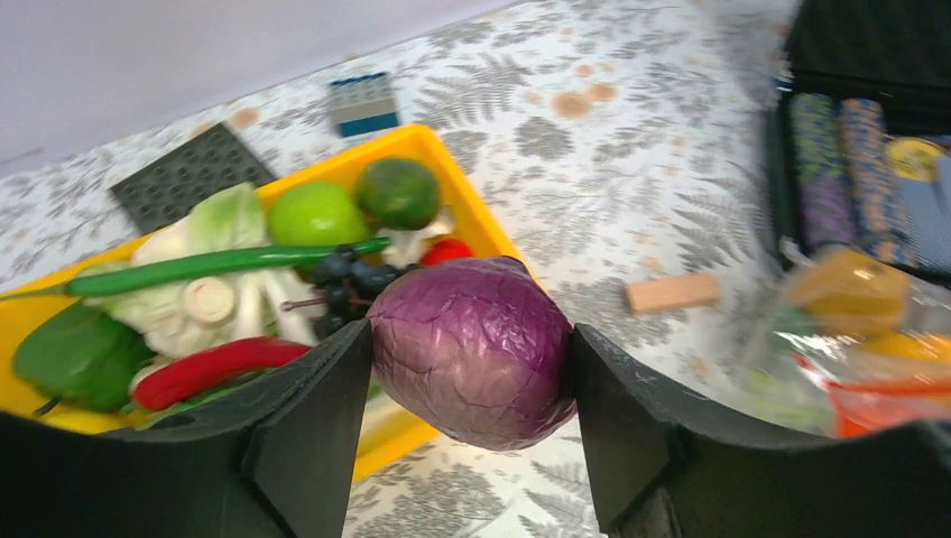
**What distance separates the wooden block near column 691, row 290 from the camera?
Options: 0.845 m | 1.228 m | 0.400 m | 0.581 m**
0.400 m

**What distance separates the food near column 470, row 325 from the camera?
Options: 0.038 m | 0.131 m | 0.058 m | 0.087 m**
0.131 m

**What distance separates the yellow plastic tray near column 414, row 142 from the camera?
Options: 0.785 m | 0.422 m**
0.422 m

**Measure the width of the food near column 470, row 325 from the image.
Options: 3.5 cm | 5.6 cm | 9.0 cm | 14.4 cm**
5.6 cm

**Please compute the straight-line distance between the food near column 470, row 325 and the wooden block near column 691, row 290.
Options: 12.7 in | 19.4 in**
12.7 in

